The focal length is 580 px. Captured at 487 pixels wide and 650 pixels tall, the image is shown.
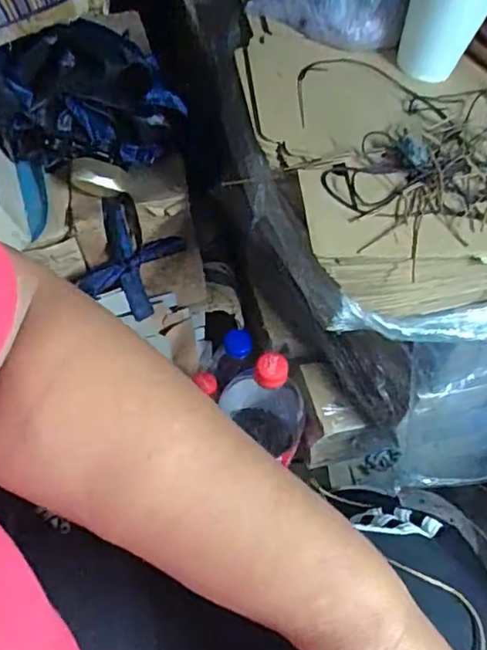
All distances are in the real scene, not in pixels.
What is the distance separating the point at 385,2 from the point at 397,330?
0.944 ft

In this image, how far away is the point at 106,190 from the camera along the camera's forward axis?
534mm

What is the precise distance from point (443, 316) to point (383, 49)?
0.262 m

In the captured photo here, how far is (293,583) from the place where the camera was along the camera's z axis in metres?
0.216

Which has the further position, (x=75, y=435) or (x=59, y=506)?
(x=59, y=506)

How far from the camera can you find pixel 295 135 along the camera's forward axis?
45.3cm

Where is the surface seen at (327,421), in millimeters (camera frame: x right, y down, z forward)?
(87, 100, 605)

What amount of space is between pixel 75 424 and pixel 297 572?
101 millimetres

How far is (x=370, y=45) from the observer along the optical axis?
0.522 metres

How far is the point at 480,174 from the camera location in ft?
1.470

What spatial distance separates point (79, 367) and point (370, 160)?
303 mm

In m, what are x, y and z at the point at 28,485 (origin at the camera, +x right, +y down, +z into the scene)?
(-0.092, 0.069, 0.250)

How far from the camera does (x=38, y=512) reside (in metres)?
0.321

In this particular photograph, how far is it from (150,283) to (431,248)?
0.973ft

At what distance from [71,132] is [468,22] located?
0.351 m

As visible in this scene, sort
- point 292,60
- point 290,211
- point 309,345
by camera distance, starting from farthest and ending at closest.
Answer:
1. point 309,345
2. point 292,60
3. point 290,211

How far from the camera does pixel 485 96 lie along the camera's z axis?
499mm

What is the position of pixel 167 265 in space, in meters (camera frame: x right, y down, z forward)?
(-0.077, -0.060, 0.594)

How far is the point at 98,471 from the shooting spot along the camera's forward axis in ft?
0.749

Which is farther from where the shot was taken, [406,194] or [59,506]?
[406,194]

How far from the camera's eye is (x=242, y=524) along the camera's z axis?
219mm

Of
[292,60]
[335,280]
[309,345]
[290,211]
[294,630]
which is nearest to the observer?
[294,630]

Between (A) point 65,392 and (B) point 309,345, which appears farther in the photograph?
(B) point 309,345
